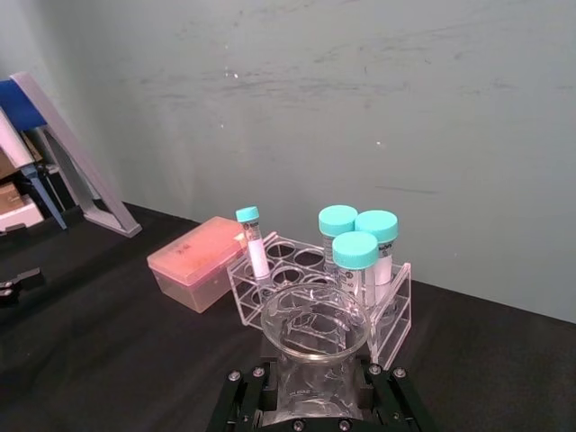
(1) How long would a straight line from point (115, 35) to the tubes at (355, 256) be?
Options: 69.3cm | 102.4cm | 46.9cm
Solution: 102.4cm
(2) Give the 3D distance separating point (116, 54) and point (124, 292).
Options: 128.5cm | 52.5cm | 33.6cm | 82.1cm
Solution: 82.1cm
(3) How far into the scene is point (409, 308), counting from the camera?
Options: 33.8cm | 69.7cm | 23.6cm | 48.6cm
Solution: 33.8cm
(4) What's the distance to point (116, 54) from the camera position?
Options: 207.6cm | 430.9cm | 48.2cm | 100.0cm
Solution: 100.0cm
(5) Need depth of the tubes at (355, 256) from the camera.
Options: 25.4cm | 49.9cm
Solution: 25.4cm
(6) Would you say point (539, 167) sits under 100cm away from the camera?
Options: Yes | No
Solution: Yes
